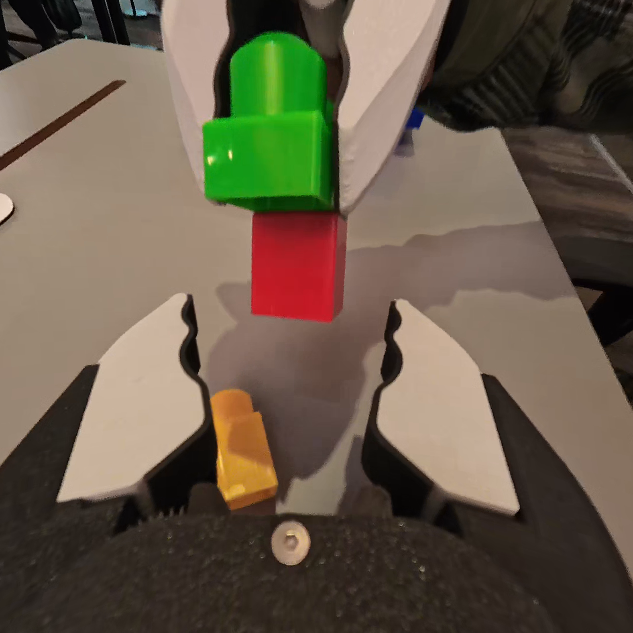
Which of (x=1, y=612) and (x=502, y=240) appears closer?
(x=1, y=612)

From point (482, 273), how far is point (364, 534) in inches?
12.21

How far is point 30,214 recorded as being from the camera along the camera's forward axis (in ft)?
0.926

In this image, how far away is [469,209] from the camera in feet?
1.246

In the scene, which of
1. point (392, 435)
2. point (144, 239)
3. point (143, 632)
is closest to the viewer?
point (143, 632)

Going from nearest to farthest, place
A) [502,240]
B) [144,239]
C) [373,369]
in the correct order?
[373,369] → [144,239] → [502,240]

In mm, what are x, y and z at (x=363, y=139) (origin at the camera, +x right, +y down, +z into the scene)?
(12, -46, 86)

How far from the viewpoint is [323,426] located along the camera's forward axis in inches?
8.01

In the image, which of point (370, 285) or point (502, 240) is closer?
point (370, 285)

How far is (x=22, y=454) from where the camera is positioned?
6.0 cm

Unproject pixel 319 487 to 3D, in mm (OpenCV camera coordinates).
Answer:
(1, 97, 182)

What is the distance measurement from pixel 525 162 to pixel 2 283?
8.736 feet

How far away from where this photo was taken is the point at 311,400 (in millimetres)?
213

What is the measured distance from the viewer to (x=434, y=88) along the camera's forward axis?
0.624ft

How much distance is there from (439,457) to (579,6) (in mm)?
248

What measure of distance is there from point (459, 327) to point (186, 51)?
249mm

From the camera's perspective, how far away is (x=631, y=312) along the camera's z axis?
0.465 meters

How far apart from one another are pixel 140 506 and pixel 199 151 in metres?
0.091

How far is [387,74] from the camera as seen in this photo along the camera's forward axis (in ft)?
0.272

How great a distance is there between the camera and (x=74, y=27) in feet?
7.839

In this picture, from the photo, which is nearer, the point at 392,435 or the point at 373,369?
the point at 392,435

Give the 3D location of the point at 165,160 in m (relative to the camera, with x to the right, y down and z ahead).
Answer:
(-0.175, -0.181, 0.365)

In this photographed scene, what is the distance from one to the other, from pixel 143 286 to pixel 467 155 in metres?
0.452
